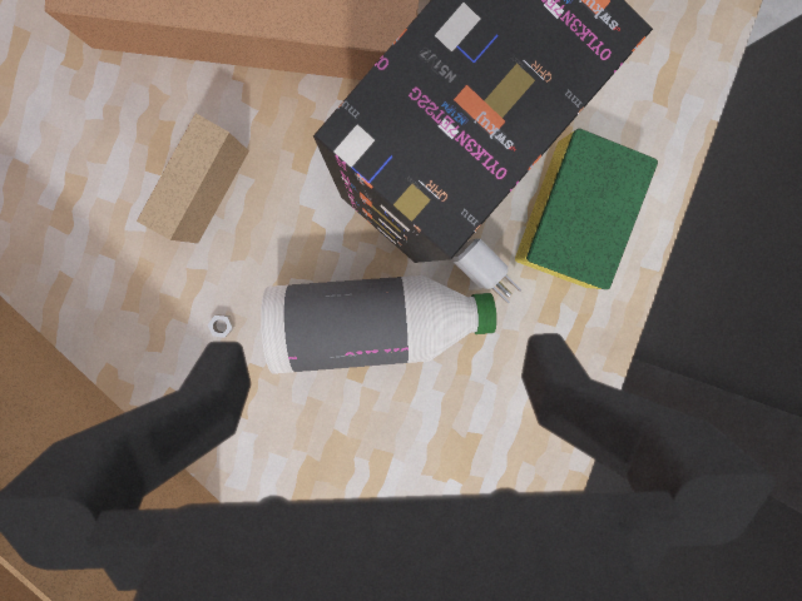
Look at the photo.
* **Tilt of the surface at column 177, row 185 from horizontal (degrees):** 0
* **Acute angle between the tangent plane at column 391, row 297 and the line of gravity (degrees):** 53
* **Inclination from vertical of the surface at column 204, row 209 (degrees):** 0
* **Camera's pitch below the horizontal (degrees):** 85
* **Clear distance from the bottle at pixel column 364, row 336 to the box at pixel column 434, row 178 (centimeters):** 0.9
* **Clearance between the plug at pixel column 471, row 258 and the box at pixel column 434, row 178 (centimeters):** 1.9
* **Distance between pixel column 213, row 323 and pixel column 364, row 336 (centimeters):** 12.8
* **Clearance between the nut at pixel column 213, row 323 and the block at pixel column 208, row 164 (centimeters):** 5.6
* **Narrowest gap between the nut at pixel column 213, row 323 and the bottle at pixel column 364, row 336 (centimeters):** 3.4
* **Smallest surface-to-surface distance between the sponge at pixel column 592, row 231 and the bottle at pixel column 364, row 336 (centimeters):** 3.6
